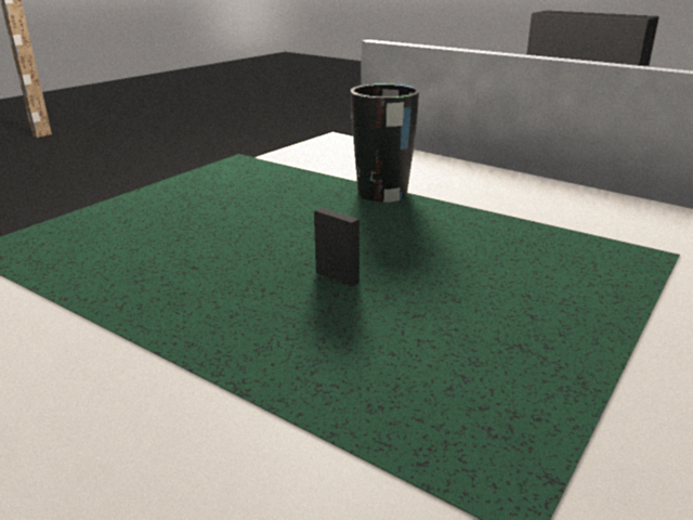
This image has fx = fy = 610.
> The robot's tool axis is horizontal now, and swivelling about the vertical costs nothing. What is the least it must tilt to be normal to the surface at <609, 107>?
0 deg
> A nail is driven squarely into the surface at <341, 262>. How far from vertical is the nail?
90 deg
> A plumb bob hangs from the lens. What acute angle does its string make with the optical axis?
63 deg
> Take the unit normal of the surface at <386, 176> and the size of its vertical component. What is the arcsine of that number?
5 deg
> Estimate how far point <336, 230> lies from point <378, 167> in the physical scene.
0.21 meters
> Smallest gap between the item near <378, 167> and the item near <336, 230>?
0.19 meters
